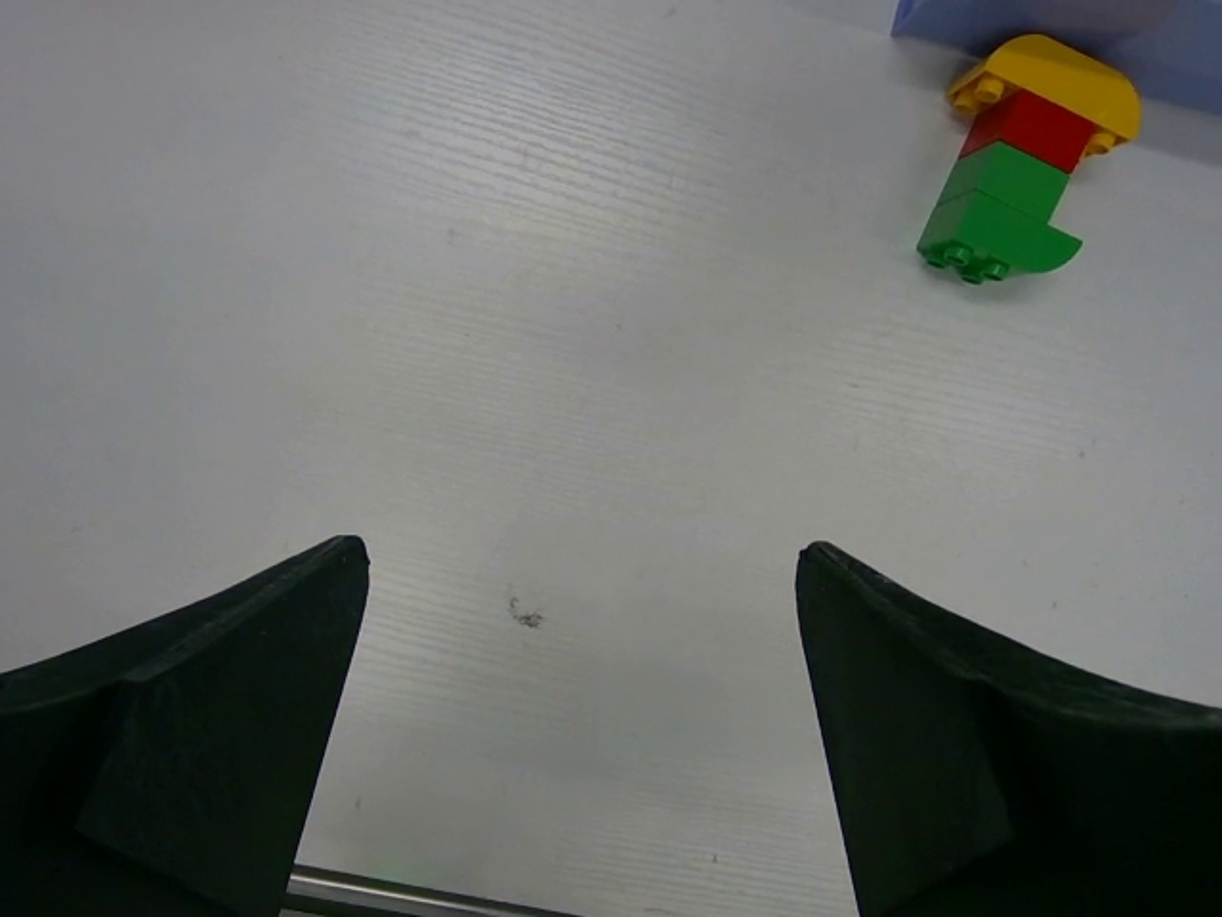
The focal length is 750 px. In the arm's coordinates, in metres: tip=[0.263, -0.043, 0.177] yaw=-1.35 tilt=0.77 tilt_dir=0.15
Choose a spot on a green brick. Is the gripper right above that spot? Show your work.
Green brick: pixel (999, 170)
Spot straight below the gripper: (564, 466)
Gap right in the picture ≈ 0.159 m
Gap up in the picture ≈ 0.113 m
Picture right, in the arm's axes = (cos(yaw), sin(yaw)) = (cos(-1.35), sin(-1.35)) = (0.219, -0.976)
Picture up, in the arm's axes = (-sin(yaw), cos(yaw)) = (0.976, 0.219)
Move = gap right × picture right + gap up × picture up = 0.159 × (0.219, -0.976) + 0.113 × (0.976, 0.219) = (0.145, -0.130) m
New position = tip + move = (0.263, -0.043) + (0.145, -0.130) = (0.408, -0.173) m
Length of the move = √(0.145² + (-0.130)²) = 0.195 m
Lined up (within 0.02 m)? 0.195 ≥ 0.02, so no
